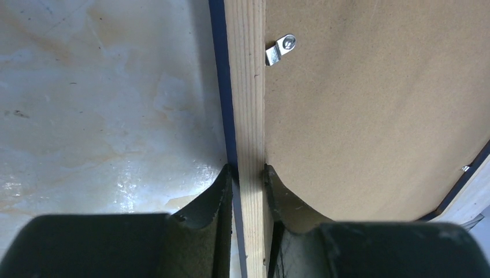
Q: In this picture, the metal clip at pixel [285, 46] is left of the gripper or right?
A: Right for the metal clip at pixel [285, 46].
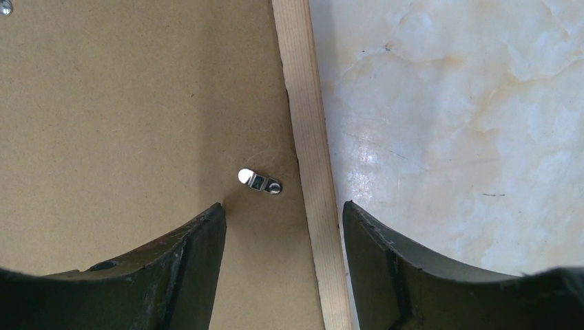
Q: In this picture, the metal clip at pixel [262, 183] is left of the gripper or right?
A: Left for the metal clip at pixel [262, 183].
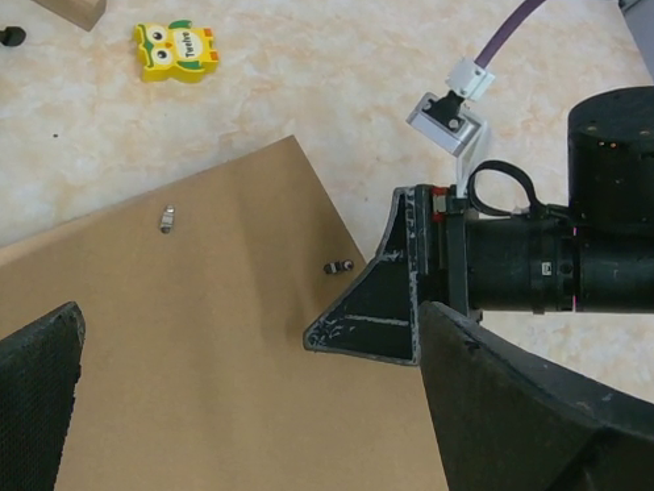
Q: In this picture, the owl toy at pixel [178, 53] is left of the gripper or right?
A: Left for the owl toy at pixel [178, 53].
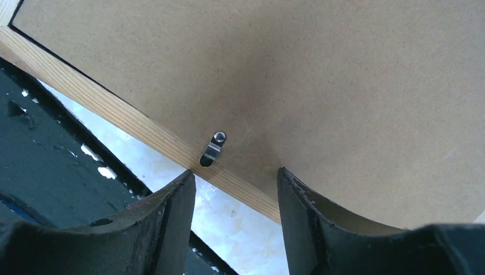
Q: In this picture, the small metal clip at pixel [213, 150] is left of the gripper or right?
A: Left for the small metal clip at pixel [213, 150].
